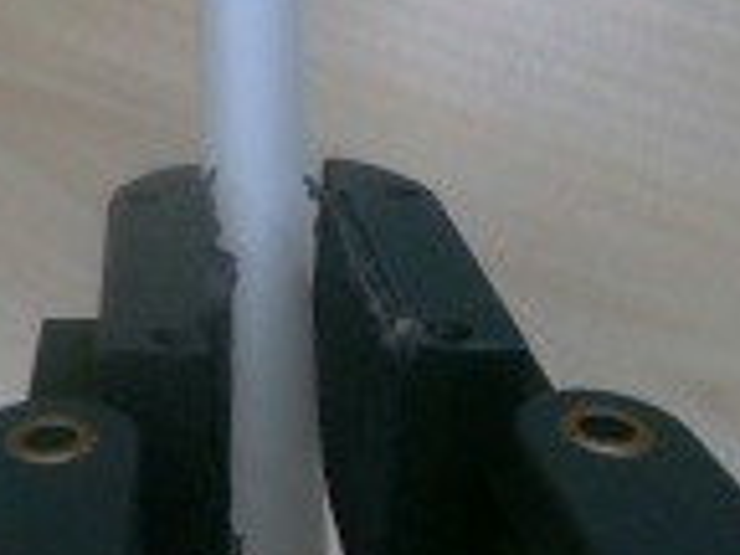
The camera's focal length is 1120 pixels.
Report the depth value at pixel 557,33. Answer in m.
0.237 m
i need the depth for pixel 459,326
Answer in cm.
7.9 cm
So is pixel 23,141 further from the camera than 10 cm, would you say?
yes
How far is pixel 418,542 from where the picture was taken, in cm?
8.0 cm
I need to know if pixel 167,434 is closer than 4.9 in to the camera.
yes
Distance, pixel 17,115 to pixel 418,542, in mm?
154 mm
